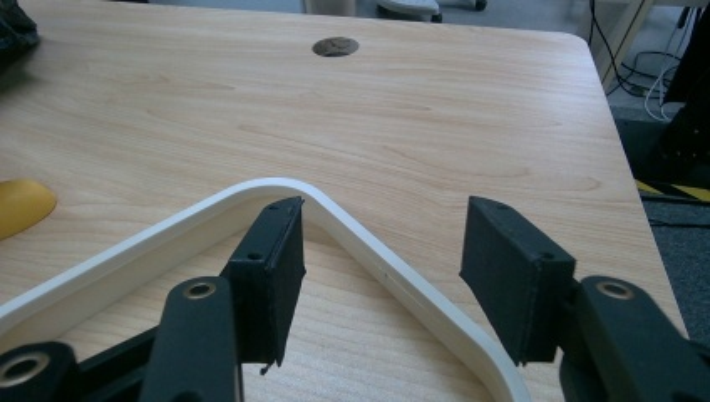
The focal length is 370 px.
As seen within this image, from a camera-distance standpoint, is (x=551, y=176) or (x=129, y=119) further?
(x=129, y=119)

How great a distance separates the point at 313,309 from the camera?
177 mm

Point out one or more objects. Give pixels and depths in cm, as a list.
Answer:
- wooden table (252, 108): 30.5 cm

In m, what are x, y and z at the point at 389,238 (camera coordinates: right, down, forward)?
(0.020, 0.021, 0.205)

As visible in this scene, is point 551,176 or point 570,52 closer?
point 551,176

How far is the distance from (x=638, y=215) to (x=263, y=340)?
0.749ft

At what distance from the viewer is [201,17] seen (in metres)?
0.459

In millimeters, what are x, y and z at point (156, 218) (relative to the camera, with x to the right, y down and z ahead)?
(-121, 11, 222)

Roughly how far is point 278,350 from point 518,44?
394mm

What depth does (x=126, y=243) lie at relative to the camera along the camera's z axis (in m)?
0.166

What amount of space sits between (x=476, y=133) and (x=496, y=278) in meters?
0.203

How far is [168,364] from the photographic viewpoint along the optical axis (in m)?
0.050

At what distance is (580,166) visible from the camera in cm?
23.8

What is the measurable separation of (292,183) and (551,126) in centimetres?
20.2

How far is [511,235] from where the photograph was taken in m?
0.081

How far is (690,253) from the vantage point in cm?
91.0

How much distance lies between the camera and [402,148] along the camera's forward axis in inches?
10.20

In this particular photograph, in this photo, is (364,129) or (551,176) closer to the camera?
(551,176)
